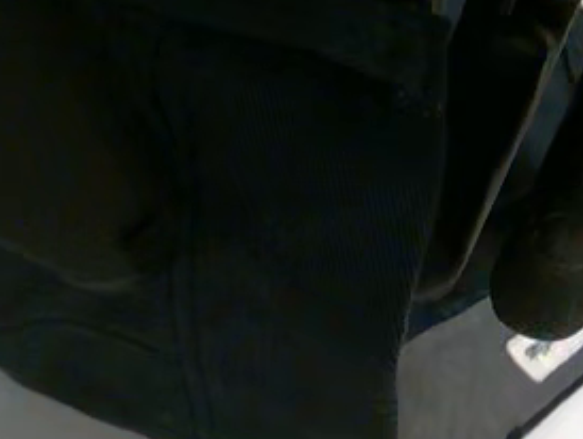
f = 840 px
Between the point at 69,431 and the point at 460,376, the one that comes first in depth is the point at 69,431.
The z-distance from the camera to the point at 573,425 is 27 centimeters.
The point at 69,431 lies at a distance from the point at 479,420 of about 12 centimeters.
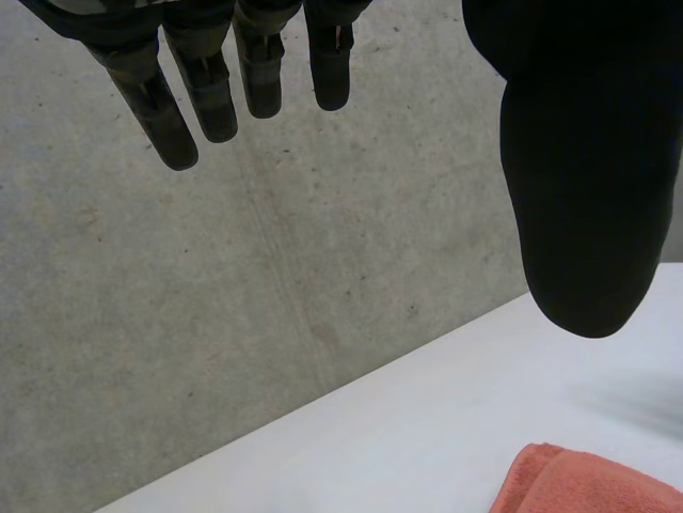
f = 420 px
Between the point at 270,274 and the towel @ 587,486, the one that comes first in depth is the towel @ 587,486.
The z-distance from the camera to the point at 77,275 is 61 centimeters.
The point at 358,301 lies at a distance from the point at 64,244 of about 48 centimeters.
